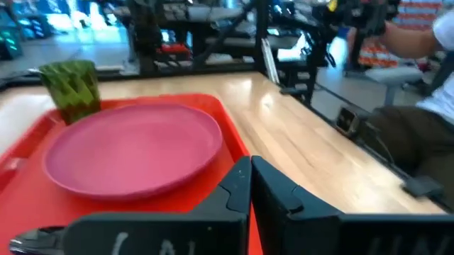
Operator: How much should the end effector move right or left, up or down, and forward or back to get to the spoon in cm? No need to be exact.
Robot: 19 centimetres to the left, 12 centimetres down and 7 centimetres forward
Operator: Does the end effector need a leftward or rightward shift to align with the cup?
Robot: Left
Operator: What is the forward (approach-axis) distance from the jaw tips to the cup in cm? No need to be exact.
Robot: Approximately 29 centimetres
